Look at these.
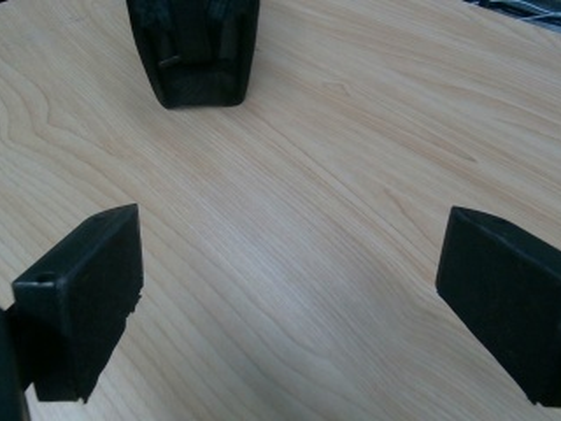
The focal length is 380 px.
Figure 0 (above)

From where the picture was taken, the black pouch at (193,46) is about 21cm away.
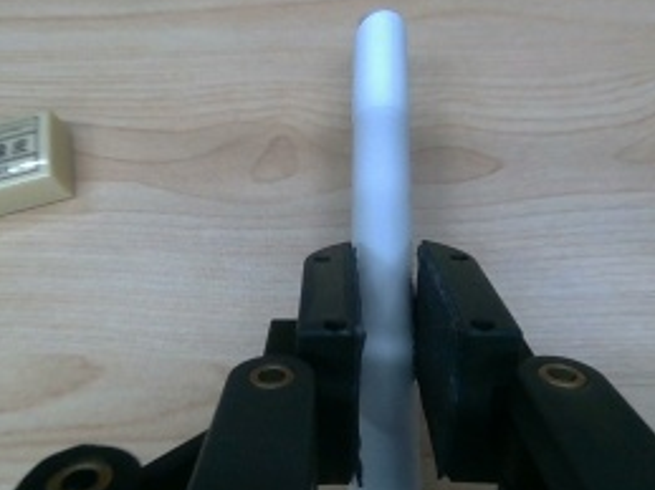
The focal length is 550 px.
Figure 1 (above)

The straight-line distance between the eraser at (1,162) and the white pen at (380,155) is 10cm.
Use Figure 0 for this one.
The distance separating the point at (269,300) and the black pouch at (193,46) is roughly 15cm.
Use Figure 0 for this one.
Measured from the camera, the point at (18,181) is 21cm away.
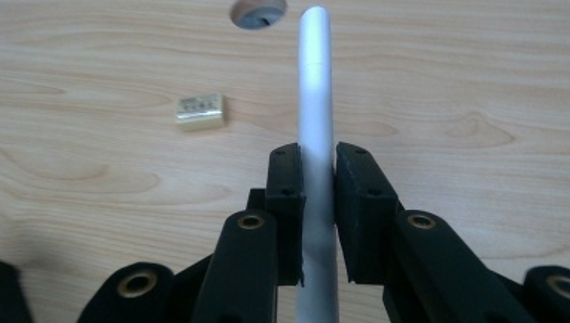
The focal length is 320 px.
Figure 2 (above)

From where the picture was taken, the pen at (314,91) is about 10cm away.
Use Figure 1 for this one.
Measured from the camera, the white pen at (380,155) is 11cm away.
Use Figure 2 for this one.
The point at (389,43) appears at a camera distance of 24cm.
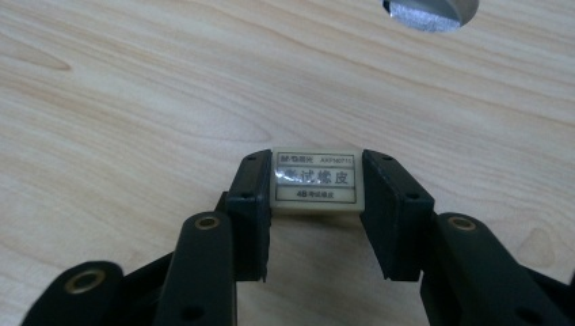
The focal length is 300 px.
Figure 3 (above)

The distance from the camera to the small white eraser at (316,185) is 9cm.
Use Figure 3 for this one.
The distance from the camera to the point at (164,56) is 13cm.
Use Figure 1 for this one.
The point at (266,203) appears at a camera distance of 14cm.
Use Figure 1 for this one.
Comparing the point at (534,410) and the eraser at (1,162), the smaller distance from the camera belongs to the point at (534,410).
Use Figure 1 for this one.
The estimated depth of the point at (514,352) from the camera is 7cm.
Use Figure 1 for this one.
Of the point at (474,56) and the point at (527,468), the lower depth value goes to the point at (527,468).
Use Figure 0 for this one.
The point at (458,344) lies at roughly 17cm from the camera.
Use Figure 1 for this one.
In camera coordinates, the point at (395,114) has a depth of 11cm.
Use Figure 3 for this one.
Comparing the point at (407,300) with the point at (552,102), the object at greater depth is the point at (552,102).
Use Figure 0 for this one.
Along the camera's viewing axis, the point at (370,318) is 17cm out.
